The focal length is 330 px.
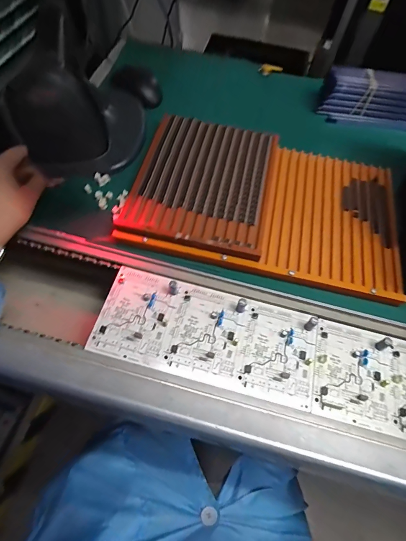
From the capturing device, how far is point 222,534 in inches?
14.97

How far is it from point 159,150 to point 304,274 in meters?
0.27

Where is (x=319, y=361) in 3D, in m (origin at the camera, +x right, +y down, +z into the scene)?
(0.133, 0.104, 0.373)

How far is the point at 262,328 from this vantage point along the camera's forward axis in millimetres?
389

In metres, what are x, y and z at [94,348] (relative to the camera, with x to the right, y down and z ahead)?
(-0.121, 0.087, 0.364)

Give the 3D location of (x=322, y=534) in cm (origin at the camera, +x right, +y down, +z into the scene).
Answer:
(29.0, 64.4, 79.5)

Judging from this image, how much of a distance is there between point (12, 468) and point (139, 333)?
36.61 inches

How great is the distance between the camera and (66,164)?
317mm

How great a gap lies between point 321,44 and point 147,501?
1410 mm

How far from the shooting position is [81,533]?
1.225 feet

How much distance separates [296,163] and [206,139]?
0.472 ft

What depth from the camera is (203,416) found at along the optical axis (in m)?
0.34

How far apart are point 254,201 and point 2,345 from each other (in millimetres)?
346

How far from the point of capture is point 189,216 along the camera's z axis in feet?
1.39

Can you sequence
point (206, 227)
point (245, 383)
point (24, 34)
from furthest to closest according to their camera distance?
point (24, 34) > point (206, 227) > point (245, 383)

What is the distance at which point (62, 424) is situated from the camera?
1025 millimetres

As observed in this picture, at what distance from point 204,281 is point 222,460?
25.0 centimetres

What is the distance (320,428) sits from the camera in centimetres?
33.1

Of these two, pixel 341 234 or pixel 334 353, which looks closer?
pixel 334 353

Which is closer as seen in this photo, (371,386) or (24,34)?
(371,386)

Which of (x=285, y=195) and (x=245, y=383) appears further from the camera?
(x=285, y=195)

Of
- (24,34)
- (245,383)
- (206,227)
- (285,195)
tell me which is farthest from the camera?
(24,34)

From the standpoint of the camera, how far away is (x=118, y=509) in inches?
15.31
